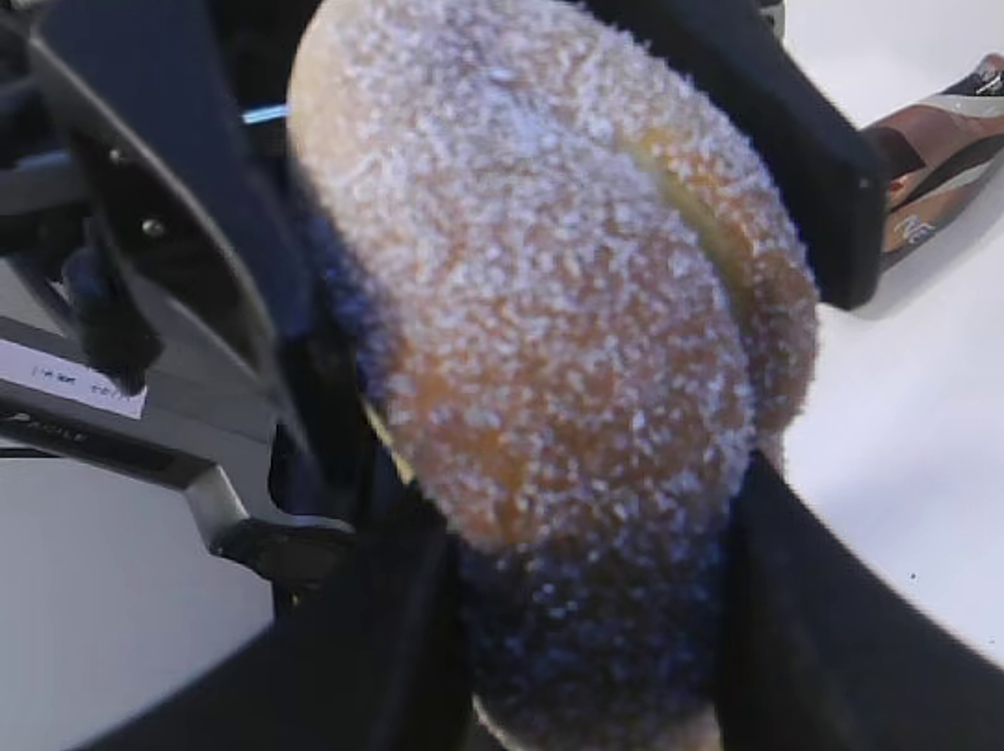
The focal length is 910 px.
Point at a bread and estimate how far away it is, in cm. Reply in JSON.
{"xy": [559, 249], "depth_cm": 8.6}
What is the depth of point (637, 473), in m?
0.086
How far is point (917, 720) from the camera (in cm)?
6.2
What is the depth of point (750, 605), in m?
0.087
